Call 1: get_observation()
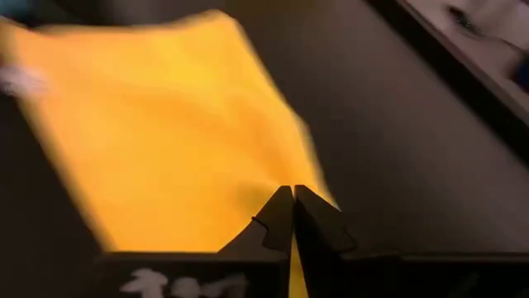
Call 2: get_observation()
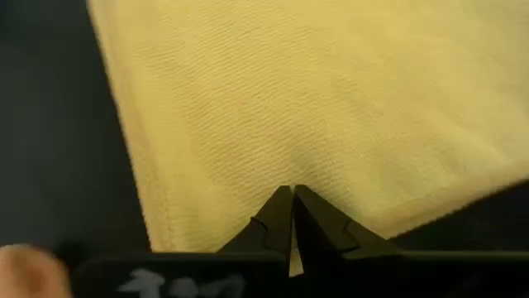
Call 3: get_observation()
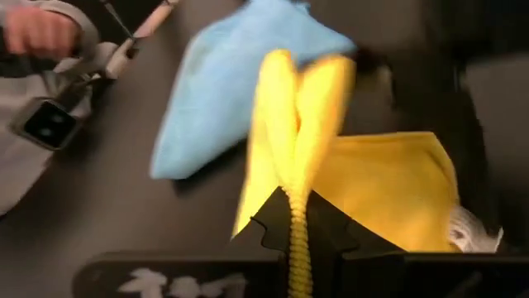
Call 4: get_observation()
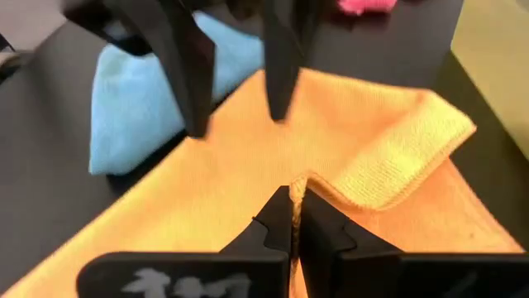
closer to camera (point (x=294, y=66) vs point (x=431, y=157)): point (x=294, y=66)
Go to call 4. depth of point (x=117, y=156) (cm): 19.2
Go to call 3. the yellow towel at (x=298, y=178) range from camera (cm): 9.5
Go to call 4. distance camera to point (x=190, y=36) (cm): 14.1
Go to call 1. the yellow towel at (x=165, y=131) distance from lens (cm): 21.1
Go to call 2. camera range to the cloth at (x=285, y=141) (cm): 11.6
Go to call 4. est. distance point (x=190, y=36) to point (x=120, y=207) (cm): 11.6
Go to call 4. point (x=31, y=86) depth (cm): 28.5
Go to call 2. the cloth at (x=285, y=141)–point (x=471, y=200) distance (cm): 7.7
